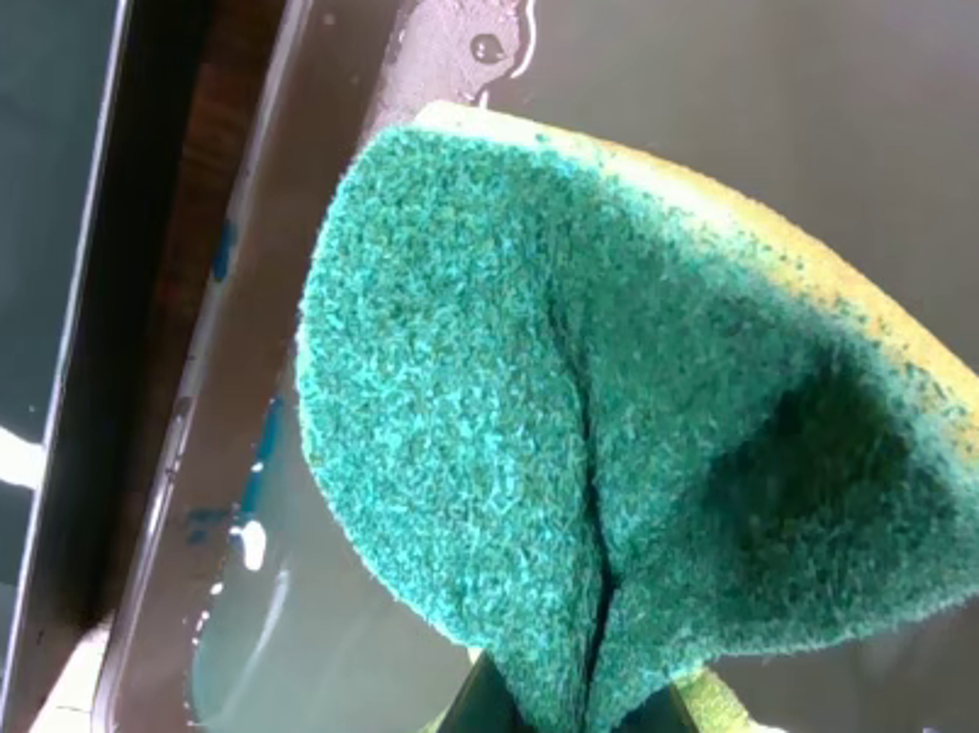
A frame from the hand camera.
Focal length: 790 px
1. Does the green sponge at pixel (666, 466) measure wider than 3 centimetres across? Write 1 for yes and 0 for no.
1
